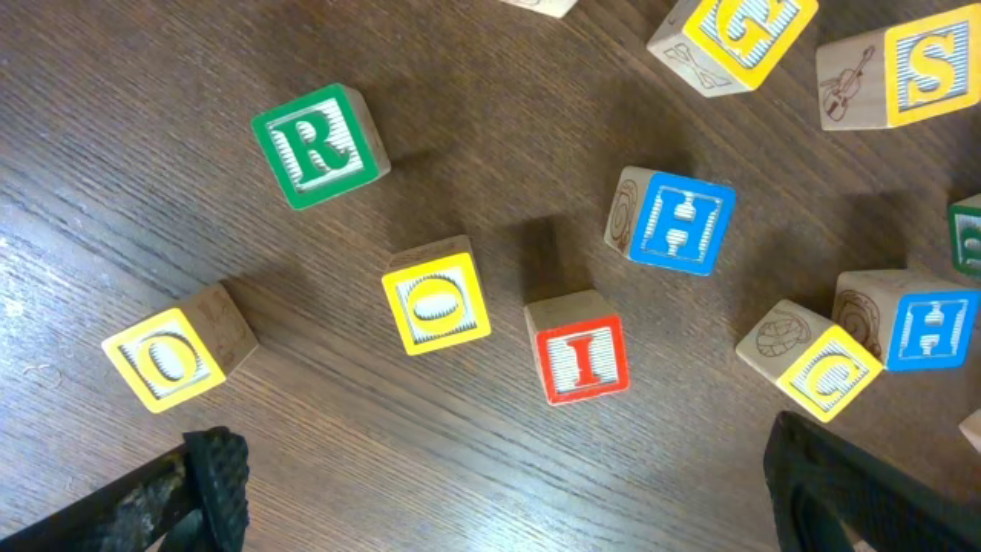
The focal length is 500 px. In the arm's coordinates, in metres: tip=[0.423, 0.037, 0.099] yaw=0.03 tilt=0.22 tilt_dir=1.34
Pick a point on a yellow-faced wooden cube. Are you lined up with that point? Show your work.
Yellow-faced wooden cube: pixel (431, 281)
Going straight down, the gripper lands at: (475, 324)
Gap right in the picture ≈ -0.015 m
Gap up in the picture ≈ 0.015 m
Picture right, in the arm's axes = (cos(yaw), sin(yaw)) = (cos(0.03), sin(0.03)) = (1.000, 0.030)
Picture up, in the arm's axes = (-sin(yaw), cos(yaw)) = (-0.030, 1.000)
Move = gap right × picture right + gap up × picture up = -0.015 × (1.000, 0.030) + 0.015 × (-0.030, 1.000) = (-0.015, 0.015) m
Target = tip + move = (0.423, 0.037) + (-0.015, 0.015) = (0.408, 0.052) m
Distance to move = √((-0.015)² + 0.015²) = 0.021 m
Lined up (within 0.02 m)? 0.021 ≥ 0.02, so no
